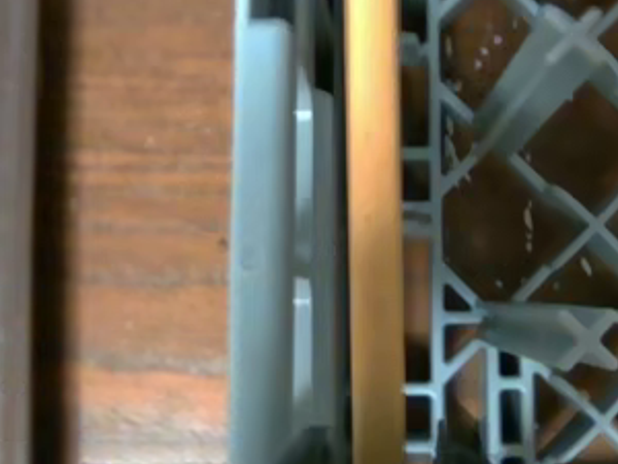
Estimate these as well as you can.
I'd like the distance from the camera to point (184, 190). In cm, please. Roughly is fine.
approximately 21 centimetres

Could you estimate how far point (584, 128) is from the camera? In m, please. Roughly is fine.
approximately 0.20 metres

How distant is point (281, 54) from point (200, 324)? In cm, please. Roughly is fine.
approximately 12 centimetres

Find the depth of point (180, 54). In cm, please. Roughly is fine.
approximately 22 centimetres

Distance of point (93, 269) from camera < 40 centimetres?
yep

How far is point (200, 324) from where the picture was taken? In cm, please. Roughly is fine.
approximately 21 centimetres

